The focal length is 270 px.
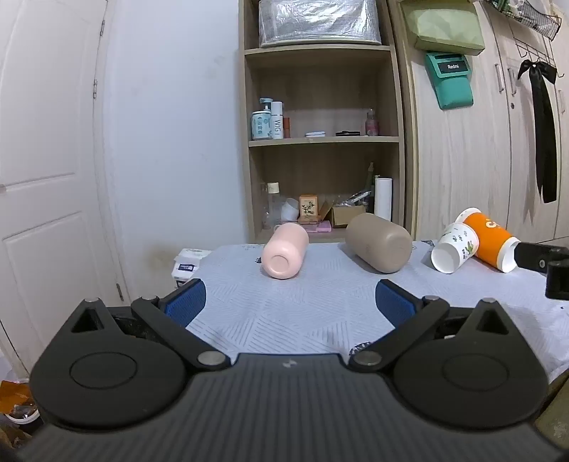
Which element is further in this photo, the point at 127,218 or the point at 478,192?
the point at 127,218

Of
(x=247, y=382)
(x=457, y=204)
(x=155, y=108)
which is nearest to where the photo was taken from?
(x=247, y=382)

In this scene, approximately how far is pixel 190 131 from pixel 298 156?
508 mm

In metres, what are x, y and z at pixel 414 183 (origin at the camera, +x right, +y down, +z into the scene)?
(0.373, -0.106, 0.713)

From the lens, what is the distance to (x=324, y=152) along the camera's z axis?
3.385ft

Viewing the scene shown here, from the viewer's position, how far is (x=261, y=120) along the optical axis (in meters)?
0.775

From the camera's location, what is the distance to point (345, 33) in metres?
0.652

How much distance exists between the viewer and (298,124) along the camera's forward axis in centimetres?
101.2

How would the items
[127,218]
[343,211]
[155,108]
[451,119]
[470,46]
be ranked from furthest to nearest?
[127,218] > [155,108] > [343,211] > [451,119] > [470,46]

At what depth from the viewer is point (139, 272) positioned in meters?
1.300

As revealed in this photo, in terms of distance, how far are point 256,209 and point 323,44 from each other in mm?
581

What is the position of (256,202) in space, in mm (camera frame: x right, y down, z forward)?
(-102, -59, 877)

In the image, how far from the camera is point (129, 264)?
129.2 cm

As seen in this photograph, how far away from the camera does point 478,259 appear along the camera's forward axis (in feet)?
1.286

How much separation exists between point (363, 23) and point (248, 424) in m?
0.917

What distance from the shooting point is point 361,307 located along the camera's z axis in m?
0.304

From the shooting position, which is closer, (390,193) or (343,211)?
(390,193)

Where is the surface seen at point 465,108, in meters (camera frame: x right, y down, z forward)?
(0.544, -0.339, 0.628)

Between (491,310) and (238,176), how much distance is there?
1125 mm

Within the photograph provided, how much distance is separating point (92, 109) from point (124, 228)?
65.6 cm

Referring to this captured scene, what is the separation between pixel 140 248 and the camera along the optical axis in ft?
4.148

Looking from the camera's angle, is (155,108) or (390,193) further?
(155,108)

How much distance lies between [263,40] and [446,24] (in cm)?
55.2
